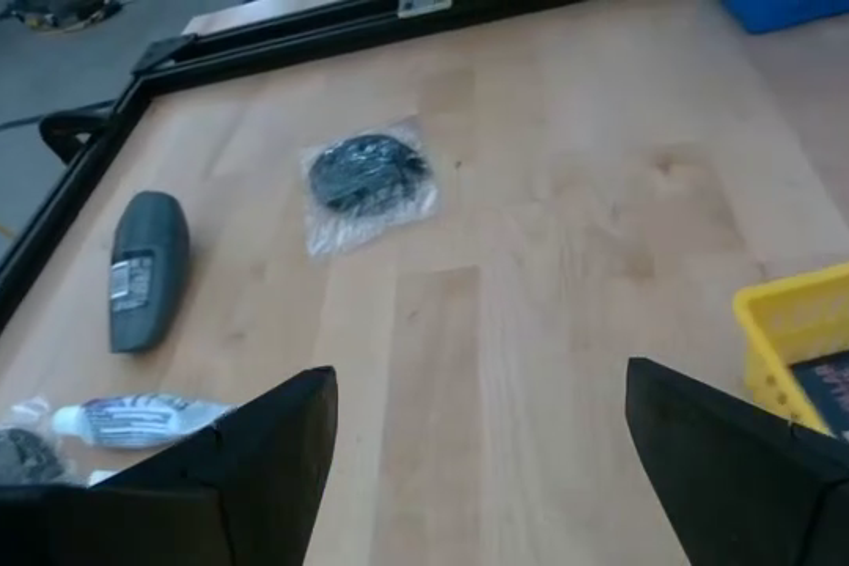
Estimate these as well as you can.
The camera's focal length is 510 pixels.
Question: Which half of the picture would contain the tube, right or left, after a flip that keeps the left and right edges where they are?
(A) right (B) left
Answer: (B) left

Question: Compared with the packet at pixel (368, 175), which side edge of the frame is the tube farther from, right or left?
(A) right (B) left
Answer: (A) right

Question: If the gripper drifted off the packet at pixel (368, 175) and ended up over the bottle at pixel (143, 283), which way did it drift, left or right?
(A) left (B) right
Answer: (A) left

